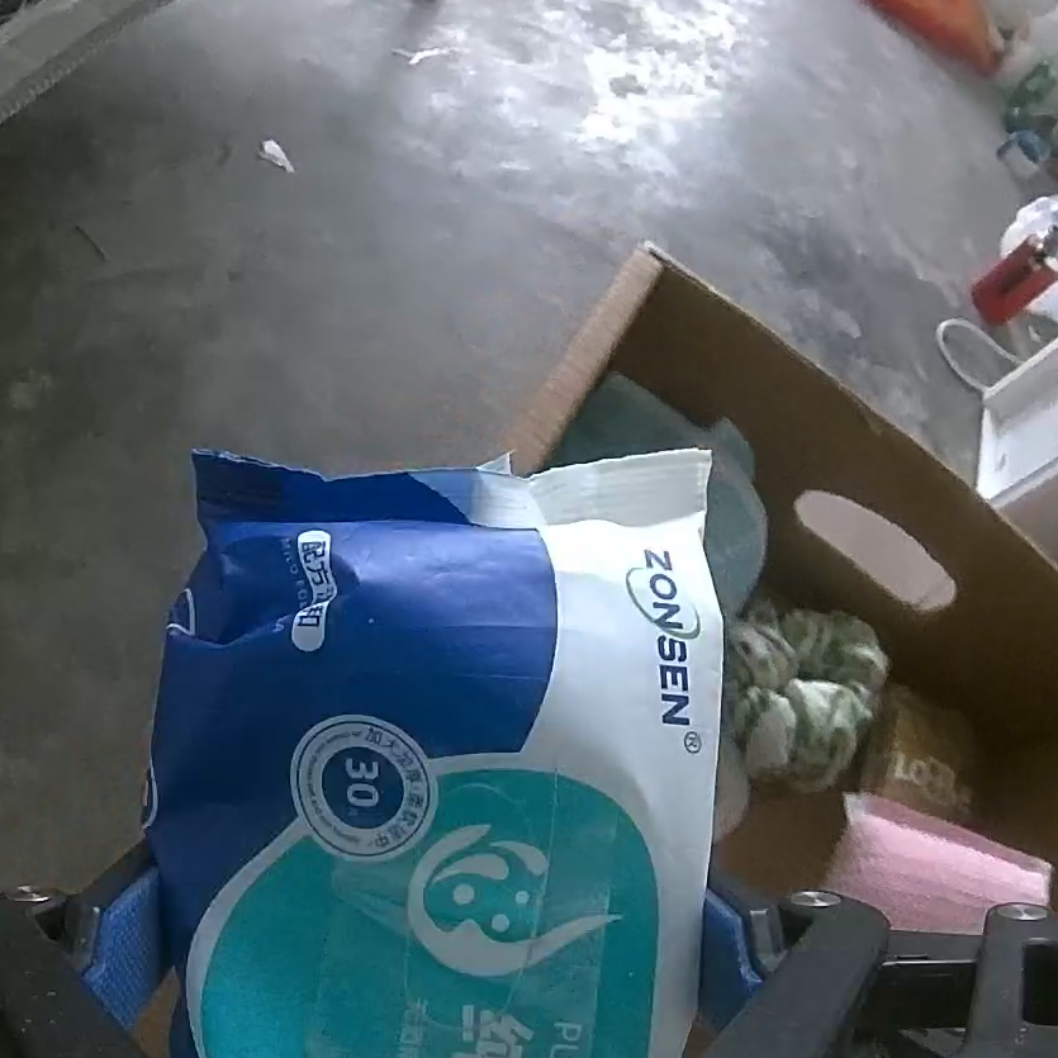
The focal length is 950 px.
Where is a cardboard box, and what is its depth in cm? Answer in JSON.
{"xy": [990, 630], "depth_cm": 33.2}
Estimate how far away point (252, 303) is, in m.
0.84
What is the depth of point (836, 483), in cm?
32.2
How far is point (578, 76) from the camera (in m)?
1.11
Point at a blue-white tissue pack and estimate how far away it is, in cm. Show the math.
Location: (433, 755)
Endpoints: (149, 774), (712, 788)
Size in the image = sqrt((712 - 149)^2 + (788 - 774)^2) = 563 px
Real size: about 7.1 cm
Distance = focal length * real size / size in the image = 950 * 7.1 / 563 = 12.0 cm
